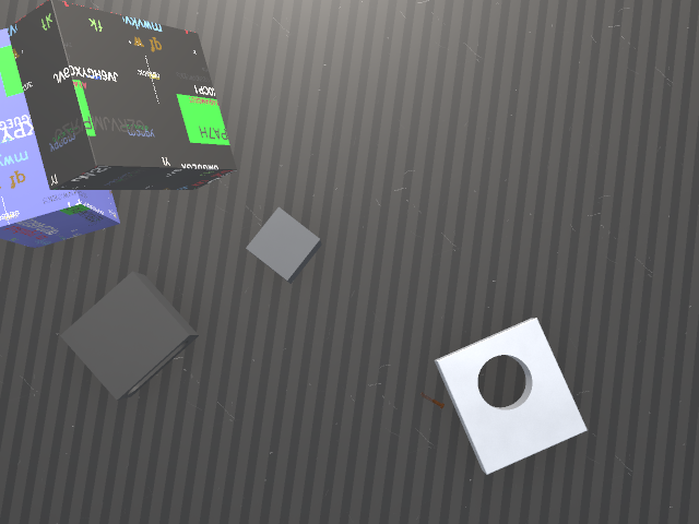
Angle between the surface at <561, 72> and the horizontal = 0°
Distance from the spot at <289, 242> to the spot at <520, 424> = 22.4 centimeters
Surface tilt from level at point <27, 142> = 0°
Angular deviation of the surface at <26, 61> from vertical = 58°
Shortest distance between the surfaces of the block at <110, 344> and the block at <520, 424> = 18.9 centimeters
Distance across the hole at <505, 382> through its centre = 4.2 centimeters
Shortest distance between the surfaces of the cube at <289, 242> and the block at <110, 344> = 7.5 centimeters
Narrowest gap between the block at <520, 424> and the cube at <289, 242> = 12.8 centimeters
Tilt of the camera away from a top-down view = 5°
